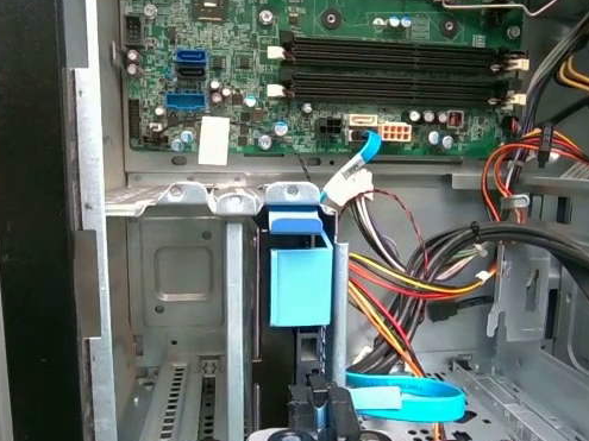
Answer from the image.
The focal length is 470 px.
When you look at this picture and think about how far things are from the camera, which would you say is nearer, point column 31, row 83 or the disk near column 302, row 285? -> Point column 31, row 83.
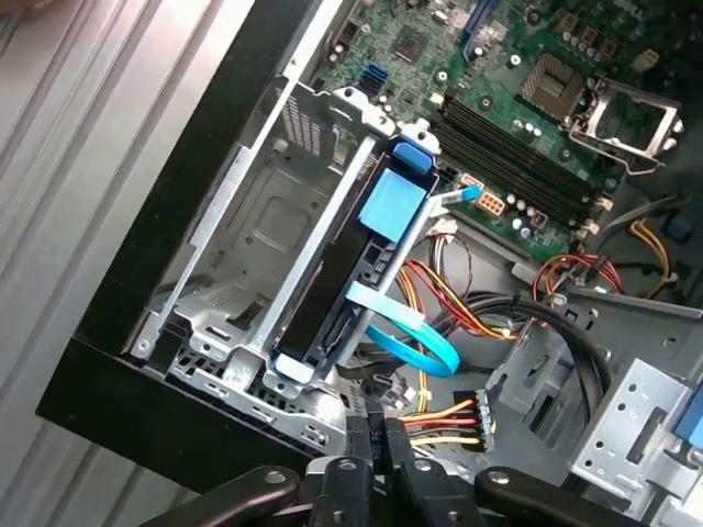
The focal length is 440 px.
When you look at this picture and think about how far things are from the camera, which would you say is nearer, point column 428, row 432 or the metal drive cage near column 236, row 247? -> Point column 428, row 432.
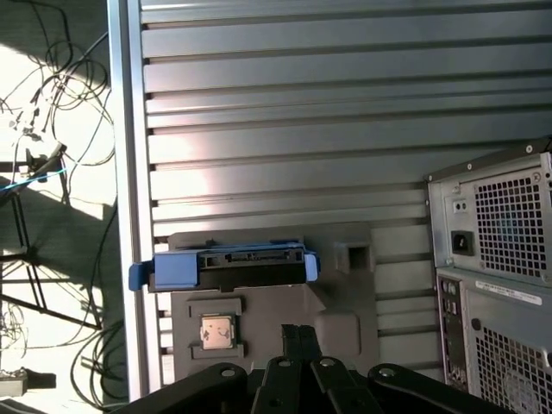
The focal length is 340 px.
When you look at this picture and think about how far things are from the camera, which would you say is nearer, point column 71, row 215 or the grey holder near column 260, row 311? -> The grey holder near column 260, row 311.
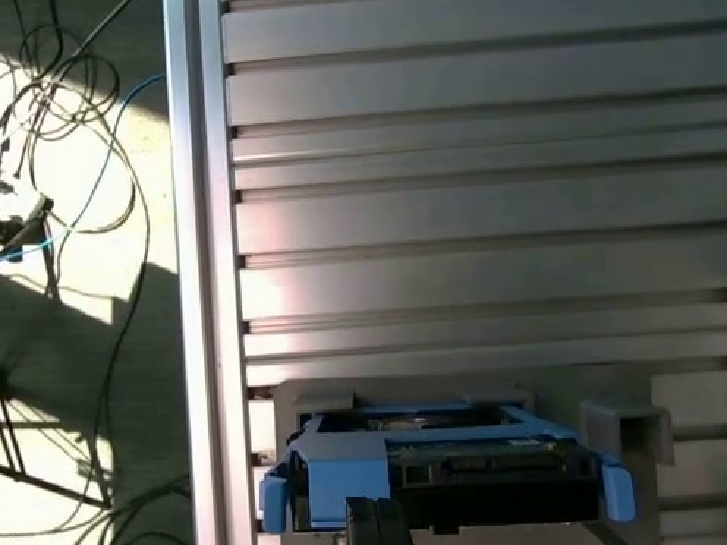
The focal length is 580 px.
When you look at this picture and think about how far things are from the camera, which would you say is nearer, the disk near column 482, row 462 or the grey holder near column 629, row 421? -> The disk.
